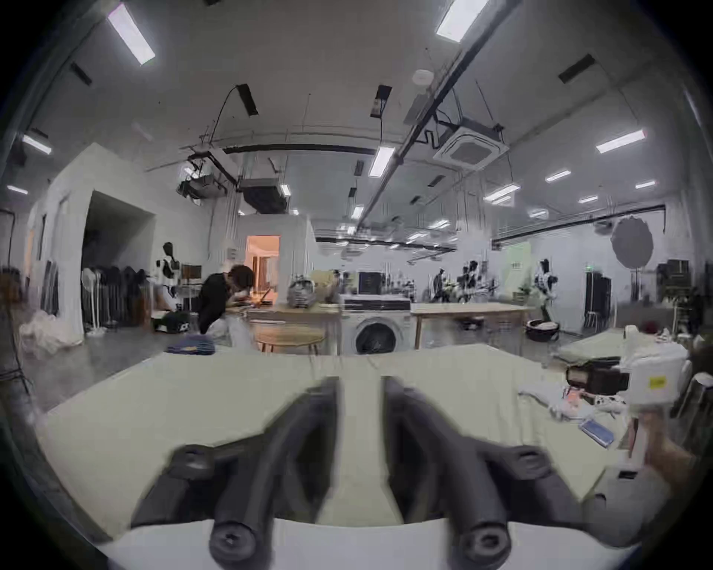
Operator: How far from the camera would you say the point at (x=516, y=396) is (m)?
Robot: The depth is 0.58 m.
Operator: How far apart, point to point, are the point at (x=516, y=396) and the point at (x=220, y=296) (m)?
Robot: The distance is about 2.08 m.
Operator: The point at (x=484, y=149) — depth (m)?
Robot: The point at (x=484, y=149) sits about 2.66 m away.
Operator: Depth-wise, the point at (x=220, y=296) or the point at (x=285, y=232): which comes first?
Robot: Looks like the point at (x=220, y=296).
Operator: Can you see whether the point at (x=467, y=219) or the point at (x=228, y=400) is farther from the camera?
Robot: I think the point at (x=467, y=219).
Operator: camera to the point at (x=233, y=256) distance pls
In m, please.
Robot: Around 5.91 m.
